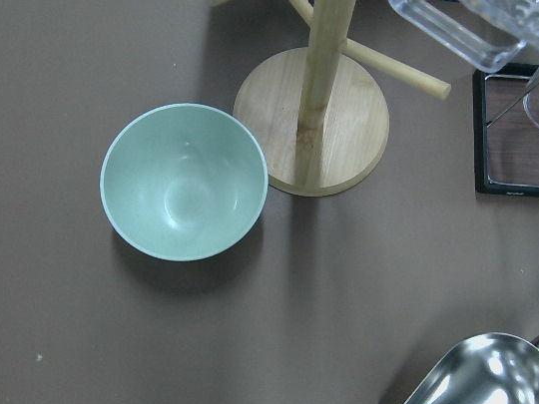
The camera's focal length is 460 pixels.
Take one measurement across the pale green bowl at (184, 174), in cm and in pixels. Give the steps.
Physical span ≈ 13.3 cm
Opposite edges: (100, 182), (267, 182)
Apparent span = 267 - 100 = 167 px
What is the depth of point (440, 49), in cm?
47.3
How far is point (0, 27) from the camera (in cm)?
45.8
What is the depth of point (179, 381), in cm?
39.5
